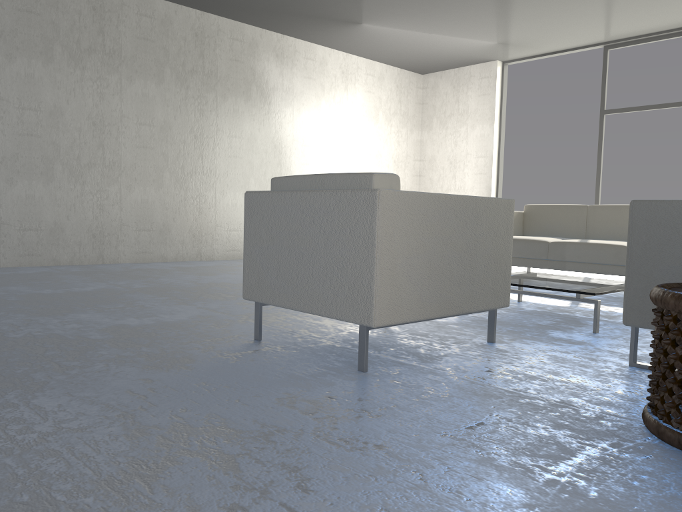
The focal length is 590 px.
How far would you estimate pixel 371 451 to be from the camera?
128 centimetres

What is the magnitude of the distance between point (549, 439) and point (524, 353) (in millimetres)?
926

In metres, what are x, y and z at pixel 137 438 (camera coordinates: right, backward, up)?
(-0.45, -1.31, -0.40)

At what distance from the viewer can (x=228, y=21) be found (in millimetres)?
6103

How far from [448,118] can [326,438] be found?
7129 mm

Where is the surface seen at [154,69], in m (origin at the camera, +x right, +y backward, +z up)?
(-1.77, -5.61, 1.77)

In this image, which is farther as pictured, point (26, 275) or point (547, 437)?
point (26, 275)

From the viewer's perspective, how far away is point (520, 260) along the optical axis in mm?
4586

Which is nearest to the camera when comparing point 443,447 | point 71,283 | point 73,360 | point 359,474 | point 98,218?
point 359,474

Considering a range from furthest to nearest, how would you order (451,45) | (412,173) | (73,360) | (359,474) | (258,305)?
1. (412,173)
2. (451,45)
3. (258,305)
4. (73,360)
5. (359,474)

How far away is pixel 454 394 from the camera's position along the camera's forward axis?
1712 mm

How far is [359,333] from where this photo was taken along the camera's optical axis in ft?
6.33

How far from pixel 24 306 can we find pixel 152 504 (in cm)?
236

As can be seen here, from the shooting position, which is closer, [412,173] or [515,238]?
[515,238]

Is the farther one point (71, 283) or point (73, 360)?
point (71, 283)

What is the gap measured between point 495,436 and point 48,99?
16.1 feet

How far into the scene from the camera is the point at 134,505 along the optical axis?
3.33 ft

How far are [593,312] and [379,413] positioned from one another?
2271 millimetres

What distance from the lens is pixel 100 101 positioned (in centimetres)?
529

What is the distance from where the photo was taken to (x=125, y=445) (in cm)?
127

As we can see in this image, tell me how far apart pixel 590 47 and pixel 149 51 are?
15.6ft

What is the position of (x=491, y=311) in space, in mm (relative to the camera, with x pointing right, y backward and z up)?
(622, -2437, -227)

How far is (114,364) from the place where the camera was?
76.0 inches
